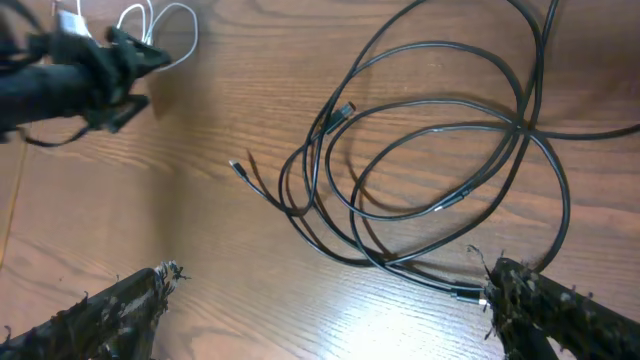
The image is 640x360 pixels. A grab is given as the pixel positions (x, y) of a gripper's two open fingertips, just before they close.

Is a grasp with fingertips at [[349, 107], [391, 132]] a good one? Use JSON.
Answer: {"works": true}

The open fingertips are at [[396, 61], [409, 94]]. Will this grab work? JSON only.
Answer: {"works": false, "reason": "misses"}

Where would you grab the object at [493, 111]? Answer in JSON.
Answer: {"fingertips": [[391, 97], [401, 122]]}

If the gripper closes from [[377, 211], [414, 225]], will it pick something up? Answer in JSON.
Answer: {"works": false, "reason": "finger_hits_object"}

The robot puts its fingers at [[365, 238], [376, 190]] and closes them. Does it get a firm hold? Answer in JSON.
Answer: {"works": true}

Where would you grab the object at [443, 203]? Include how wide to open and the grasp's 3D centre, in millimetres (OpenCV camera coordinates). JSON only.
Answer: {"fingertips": [[393, 198], [397, 238]], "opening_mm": 38, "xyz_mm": [75, 38, 310]}

